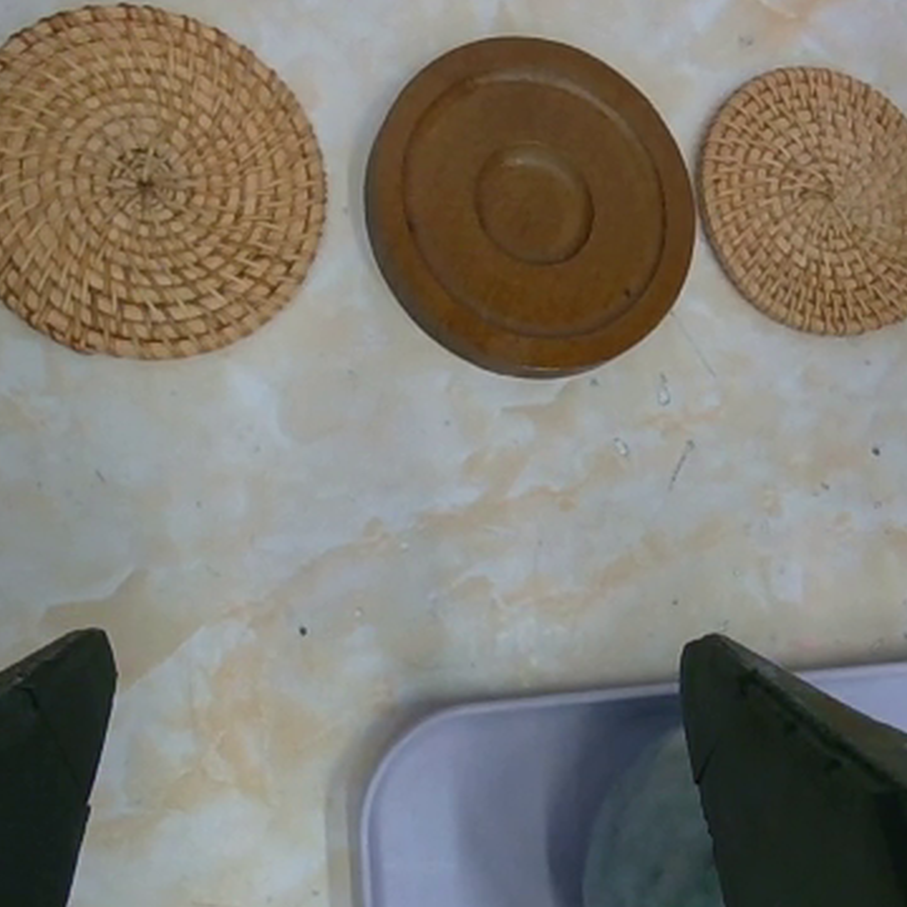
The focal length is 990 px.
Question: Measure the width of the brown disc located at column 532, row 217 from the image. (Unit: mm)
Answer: 107mm

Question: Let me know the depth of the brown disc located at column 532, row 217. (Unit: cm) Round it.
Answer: 31cm

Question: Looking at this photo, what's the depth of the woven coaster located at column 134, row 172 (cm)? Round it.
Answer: 28cm

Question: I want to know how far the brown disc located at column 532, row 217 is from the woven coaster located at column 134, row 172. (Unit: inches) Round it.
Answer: 5in

